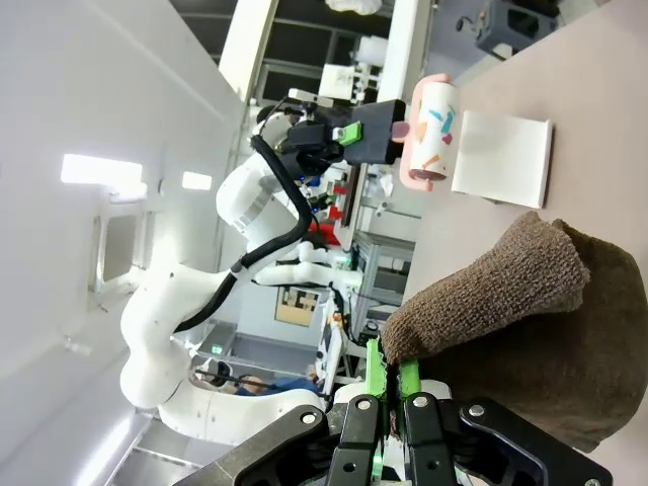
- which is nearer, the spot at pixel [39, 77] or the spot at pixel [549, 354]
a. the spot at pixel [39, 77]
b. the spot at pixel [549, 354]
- b
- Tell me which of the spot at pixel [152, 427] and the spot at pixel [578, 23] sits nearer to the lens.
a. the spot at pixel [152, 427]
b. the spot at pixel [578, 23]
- b
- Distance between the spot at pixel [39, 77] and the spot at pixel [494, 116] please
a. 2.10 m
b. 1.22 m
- a
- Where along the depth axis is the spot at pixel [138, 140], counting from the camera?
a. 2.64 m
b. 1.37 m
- a
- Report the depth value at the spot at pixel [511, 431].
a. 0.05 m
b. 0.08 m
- b
